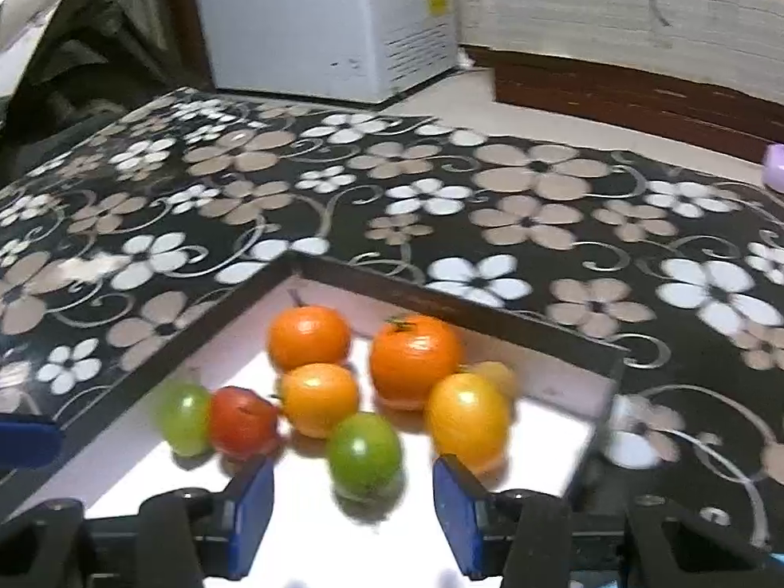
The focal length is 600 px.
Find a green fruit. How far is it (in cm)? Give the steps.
Pixel: (363, 453)
Edges: (354, 415), (375, 496)
Size in pixels = sqrt((375 - 354)^2 + (496 - 415)^2) = 84 px
Real size ≈ 3.1 cm
Depth = focal length * real size / size in pixels = 600 * 3.1 / 84 = 22.1 cm
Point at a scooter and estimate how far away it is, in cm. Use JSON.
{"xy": [13, 39], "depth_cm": 91.2}
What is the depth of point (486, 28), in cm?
165.0
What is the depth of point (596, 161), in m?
0.433
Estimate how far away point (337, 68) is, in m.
1.823
